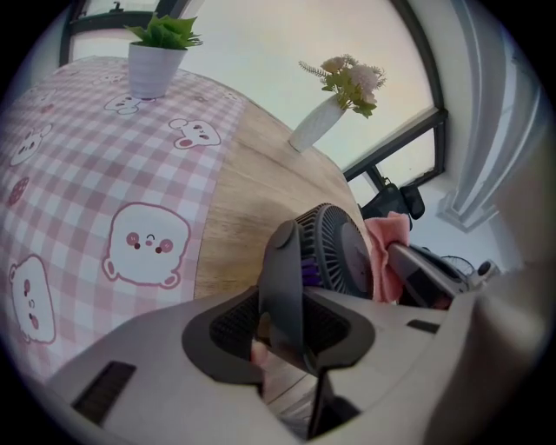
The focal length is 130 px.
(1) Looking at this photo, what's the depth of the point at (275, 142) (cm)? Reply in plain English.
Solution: In this image, the depth of the point at (275, 142) is roughly 32.0 cm.
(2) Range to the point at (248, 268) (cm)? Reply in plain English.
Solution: The estimated depth of the point at (248, 268) from the camera is 14.5 cm.
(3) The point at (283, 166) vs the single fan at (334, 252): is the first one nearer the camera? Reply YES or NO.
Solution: NO.
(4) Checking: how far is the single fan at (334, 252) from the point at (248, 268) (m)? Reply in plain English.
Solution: Straight-line distance, the single fan at (334, 252) to the point at (248, 268): 0.095 m.
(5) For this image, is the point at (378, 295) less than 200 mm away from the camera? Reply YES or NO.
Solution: YES.
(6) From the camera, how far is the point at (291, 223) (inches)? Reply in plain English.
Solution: The point at (291, 223) is at a depth of 5.2 in.
